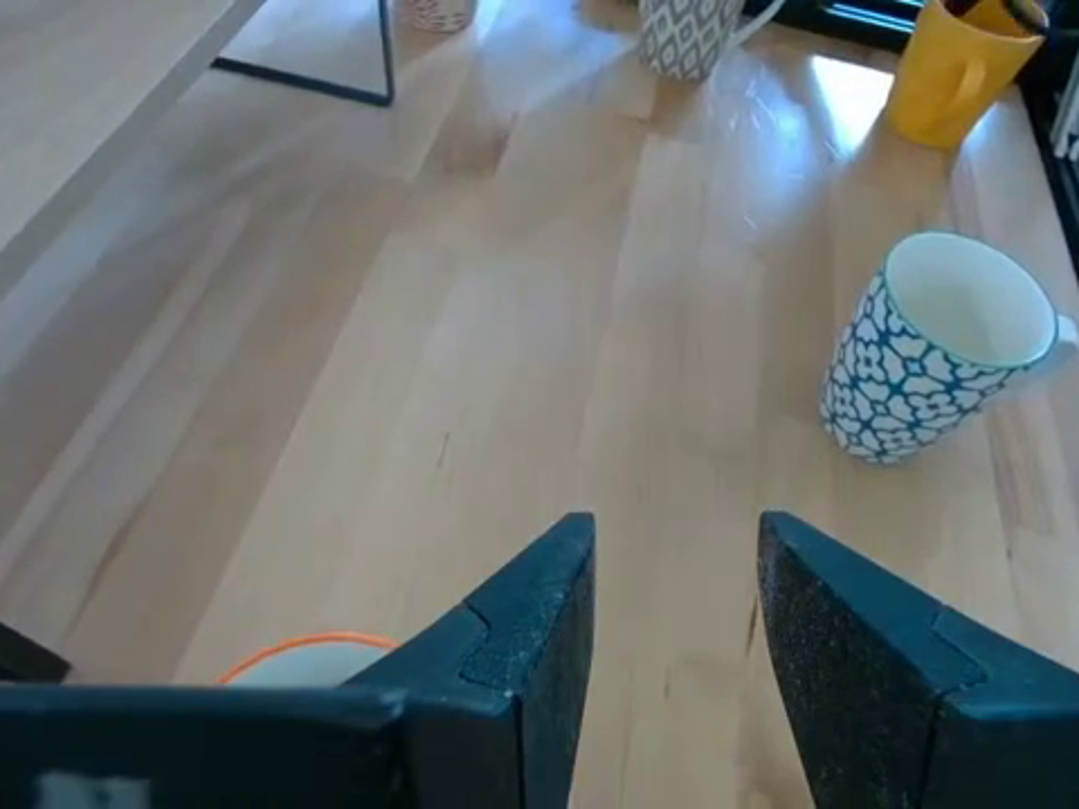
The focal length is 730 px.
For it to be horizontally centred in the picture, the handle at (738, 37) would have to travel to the left.
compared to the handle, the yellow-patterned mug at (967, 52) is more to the right in this shot.
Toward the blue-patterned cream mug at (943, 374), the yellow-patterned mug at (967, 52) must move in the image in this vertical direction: down.
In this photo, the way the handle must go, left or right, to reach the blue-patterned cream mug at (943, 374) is right.
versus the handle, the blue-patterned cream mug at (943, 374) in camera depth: closer
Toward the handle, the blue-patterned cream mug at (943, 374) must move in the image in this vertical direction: up.
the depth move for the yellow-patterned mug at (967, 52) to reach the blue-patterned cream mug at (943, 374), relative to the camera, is closer
